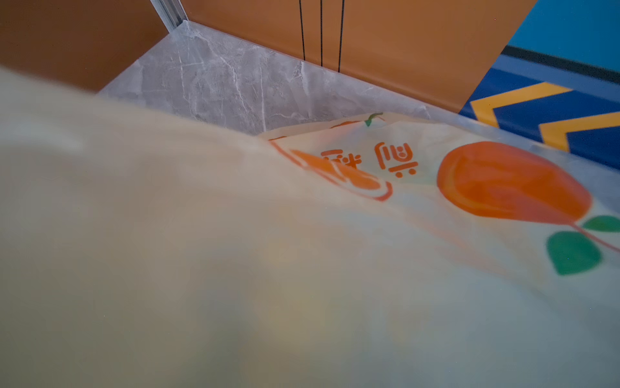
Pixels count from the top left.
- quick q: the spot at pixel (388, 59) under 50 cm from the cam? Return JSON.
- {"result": true}
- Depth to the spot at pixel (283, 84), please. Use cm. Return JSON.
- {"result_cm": 36.2}
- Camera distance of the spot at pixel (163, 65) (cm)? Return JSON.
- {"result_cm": 41.5}
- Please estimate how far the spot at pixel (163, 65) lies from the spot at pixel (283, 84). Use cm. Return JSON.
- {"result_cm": 24.7}
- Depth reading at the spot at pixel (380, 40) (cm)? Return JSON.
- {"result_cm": 31.3}
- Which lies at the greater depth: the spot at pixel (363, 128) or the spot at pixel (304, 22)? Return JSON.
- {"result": "spot at pixel (304, 22)"}
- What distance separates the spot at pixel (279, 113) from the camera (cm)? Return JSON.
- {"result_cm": 33.6}
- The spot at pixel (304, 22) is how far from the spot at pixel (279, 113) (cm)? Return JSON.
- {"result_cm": 15.1}
